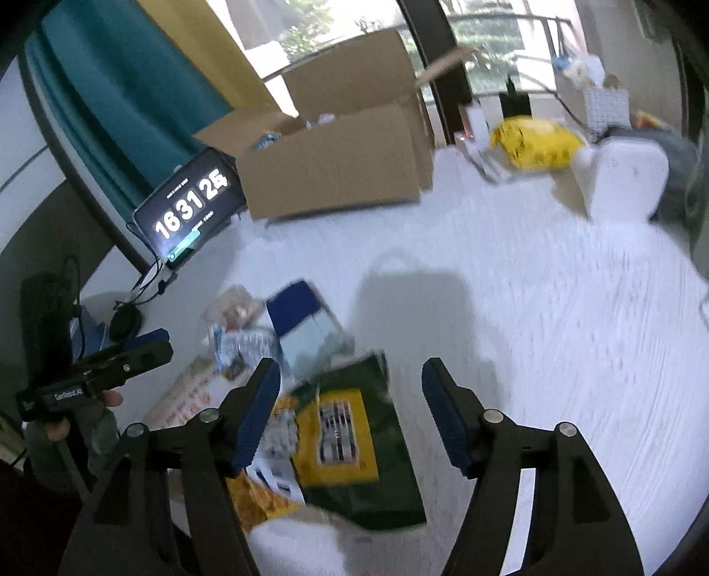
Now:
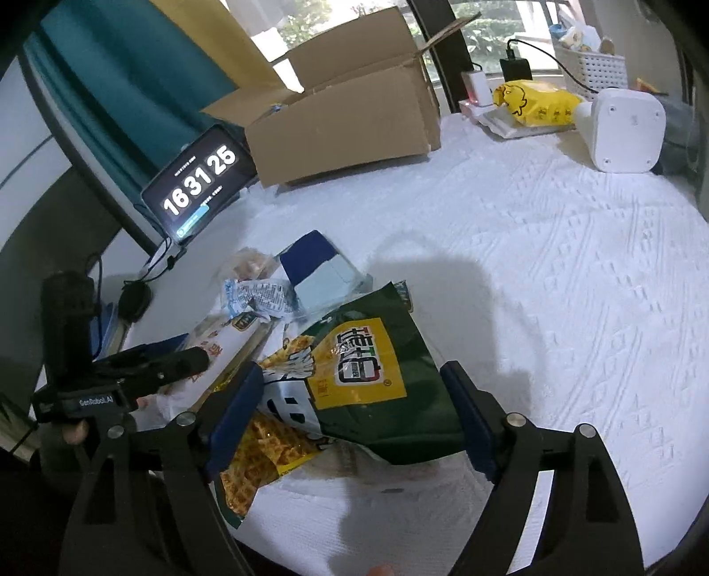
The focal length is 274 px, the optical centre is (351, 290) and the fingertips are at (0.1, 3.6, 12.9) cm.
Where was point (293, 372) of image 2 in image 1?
[279, 444]
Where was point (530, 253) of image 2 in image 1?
[511, 321]
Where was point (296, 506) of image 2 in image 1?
[284, 543]
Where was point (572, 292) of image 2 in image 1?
[548, 364]
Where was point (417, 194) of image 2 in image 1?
[406, 243]
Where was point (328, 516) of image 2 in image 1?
[312, 552]
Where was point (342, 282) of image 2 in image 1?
[326, 339]
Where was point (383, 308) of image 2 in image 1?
[362, 378]
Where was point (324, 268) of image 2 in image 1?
[308, 323]
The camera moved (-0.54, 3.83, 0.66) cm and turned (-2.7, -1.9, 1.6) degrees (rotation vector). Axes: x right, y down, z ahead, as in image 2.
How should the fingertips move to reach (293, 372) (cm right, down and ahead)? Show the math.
Same point in image 1: (279, 444)
Lens distortion: too large to triangulate
Depth ≈ 11.9 cm
Right of the camera ≈ -2.6 cm
Down from the camera ≈ 3.8 cm
From the fingertips = (right, down, depth) − fingertips = (-2.6, 3.8, 11.9) − (0.1, 3.6, 12.9) = (-2.7, 0.2, -1.0) cm
Would the fingertips close on that exact spot? maybe
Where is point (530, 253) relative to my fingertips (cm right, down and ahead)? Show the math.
Same point in image 1: (511, 321)
Lens distortion: too large to triangulate
Depth ≈ 16.9 cm
Right of the camera ≈ 13.3 cm
Down from the camera ≈ -2.7 cm
From the fingertips = (right, down, depth) − fingertips = (13.3, -2.7, 16.9) − (0.1, 3.6, 12.9) = (13.2, -6.3, 4.0) cm
Would the fingertips close on that exact spot? no
